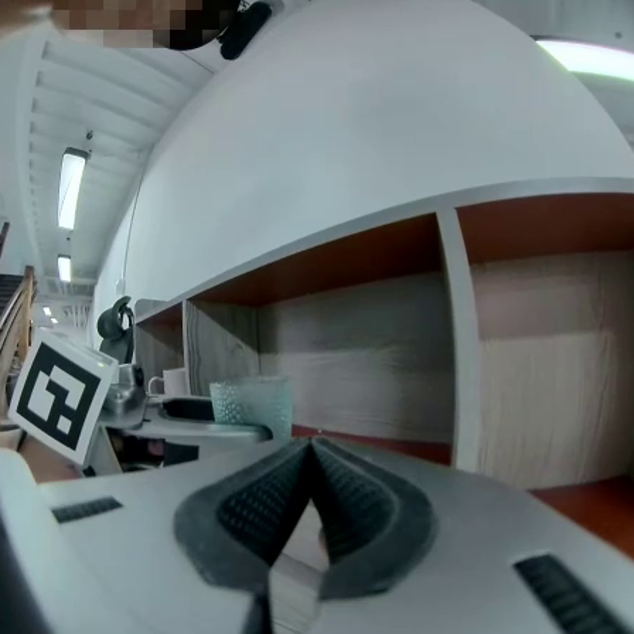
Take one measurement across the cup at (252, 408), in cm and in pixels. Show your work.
Real size ~ 6.8 cm
Edge pixels: (212, 408), (292, 408)
Apparent size = 292 - 212 = 80 px
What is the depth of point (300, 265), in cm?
19.4
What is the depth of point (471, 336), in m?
0.098
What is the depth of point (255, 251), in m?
0.390
